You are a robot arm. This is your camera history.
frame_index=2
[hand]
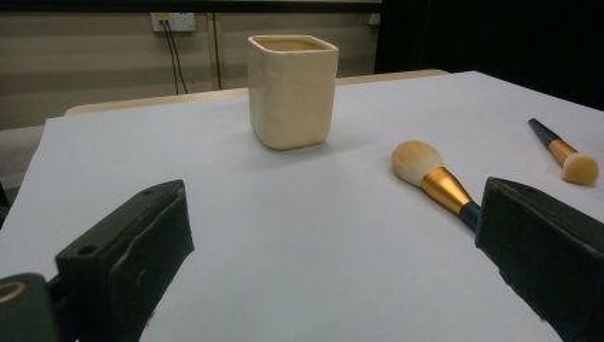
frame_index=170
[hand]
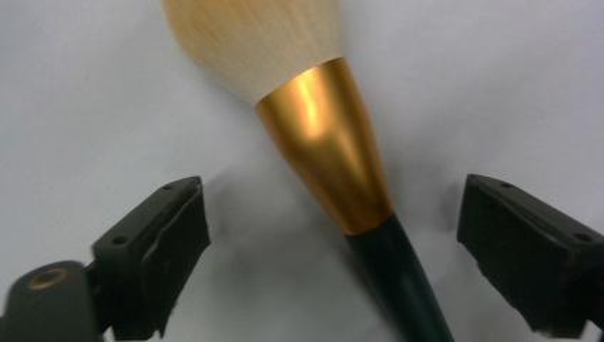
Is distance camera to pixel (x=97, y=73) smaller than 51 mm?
No
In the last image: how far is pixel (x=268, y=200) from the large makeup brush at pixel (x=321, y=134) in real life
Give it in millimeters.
The estimated distance from pixel (x=268, y=200) to the large makeup brush at pixel (x=321, y=134) is 34 mm.
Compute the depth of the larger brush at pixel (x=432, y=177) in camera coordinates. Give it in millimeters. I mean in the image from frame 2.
Looking through the camera, the larger brush at pixel (x=432, y=177) is about 288 mm away.
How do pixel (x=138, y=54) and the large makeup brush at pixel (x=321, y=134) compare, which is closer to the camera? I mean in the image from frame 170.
Of pixel (x=138, y=54) and the large makeup brush at pixel (x=321, y=134), the shallower in depth is the large makeup brush at pixel (x=321, y=134).
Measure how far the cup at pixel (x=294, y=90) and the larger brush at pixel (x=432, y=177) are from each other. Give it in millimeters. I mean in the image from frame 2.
The segment joining the cup at pixel (x=294, y=90) and the larger brush at pixel (x=432, y=177) has a length of 158 mm.
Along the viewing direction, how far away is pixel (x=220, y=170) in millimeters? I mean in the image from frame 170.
Measured from the camera, pixel (x=220, y=170) is 105 mm away.
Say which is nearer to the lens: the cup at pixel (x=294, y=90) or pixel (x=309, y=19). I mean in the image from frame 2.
Looking at the cup at pixel (x=294, y=90) and pixel (x=309, y=19), the camera sits closer to the cup at pixel (x=294, y=90).
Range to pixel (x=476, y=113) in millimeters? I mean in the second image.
In camera coordinates, pixel (x=476, y=113) has a depth of 102 mm.
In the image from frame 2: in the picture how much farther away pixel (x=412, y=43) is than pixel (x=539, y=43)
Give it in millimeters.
From the viewpoint, pixel (x=412, y=43) is farther than pixel (x=539, y=43) by approximately 419 mm.
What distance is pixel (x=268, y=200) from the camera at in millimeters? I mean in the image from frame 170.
The range from the camera to pixel (x=268, y=200) is 105 mm.
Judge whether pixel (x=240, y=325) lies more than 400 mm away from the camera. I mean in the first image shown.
No
